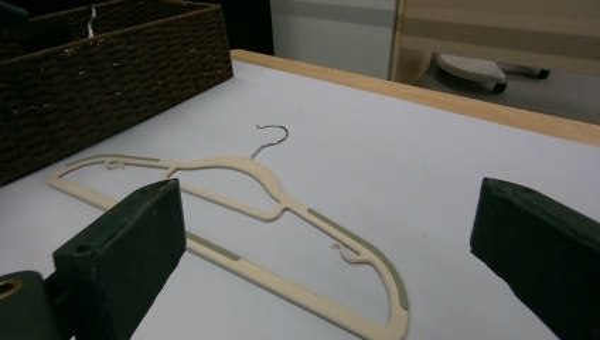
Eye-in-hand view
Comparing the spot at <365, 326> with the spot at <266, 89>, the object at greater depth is the spot at <266, 89>.
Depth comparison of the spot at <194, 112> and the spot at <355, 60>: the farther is the spot at <355, 60>.
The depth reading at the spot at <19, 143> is 0.354 m.
